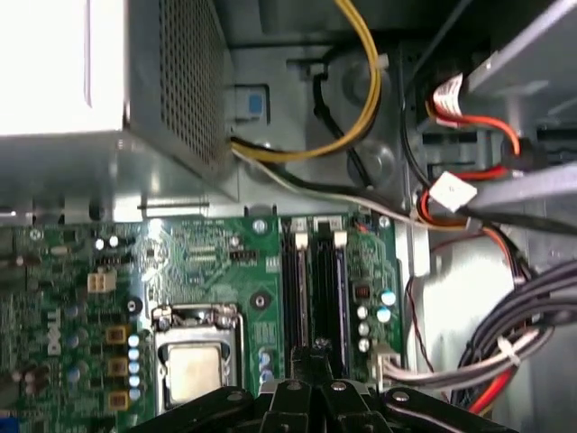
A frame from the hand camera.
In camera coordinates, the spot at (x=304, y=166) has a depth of 8.7 in.
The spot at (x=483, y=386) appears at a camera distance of 6.2 in.
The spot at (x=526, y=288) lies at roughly 6.1 in from the camera.
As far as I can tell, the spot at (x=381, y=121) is 8.8 in from the camera.
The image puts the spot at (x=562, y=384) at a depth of 8.8 in.
